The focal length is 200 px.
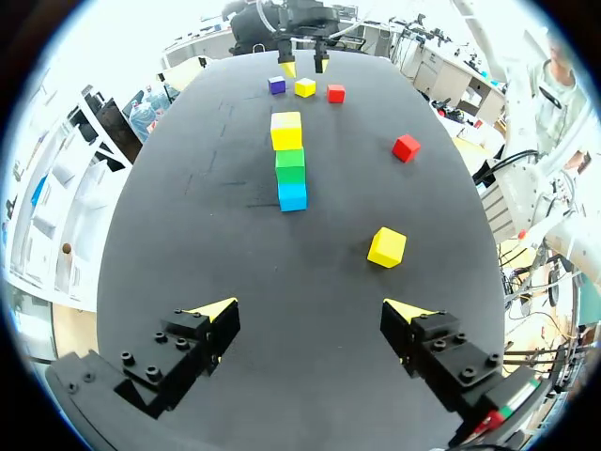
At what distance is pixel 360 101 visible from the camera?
0.34m

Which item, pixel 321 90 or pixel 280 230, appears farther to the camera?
pixel 321 90

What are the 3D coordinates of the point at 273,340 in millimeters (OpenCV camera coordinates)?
(-37, 115, 181)

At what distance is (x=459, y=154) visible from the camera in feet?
0.99

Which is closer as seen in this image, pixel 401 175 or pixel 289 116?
pixel 289 116

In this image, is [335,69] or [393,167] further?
[335,69]

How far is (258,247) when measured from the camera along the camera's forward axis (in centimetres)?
22.0

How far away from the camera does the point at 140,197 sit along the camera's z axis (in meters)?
0.24

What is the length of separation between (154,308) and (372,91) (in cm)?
58.2

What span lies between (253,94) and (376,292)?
443 mm

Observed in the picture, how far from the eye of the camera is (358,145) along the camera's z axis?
286 mm

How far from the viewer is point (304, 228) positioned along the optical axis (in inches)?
9.06

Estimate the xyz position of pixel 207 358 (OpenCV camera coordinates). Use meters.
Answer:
(-0.042, 0.053, 0.061)

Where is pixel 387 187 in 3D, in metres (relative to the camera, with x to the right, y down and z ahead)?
(0.109, -0.059, 0.256)

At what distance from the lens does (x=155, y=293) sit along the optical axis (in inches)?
7.48

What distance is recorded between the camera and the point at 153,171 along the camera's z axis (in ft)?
0.87

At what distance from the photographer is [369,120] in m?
0.32

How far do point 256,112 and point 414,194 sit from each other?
31.2 centimetres

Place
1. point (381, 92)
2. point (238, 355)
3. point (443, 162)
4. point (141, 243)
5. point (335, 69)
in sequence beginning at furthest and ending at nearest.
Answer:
point (335, 69)
point (381, 92)
point (443, 162)
point (141, 243)
point (238, 355)

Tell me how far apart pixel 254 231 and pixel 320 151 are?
0.15 metres

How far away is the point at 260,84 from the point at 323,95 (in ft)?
0.54

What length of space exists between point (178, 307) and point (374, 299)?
0.23 meters

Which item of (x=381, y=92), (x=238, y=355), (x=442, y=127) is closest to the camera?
(x=238, y=355)
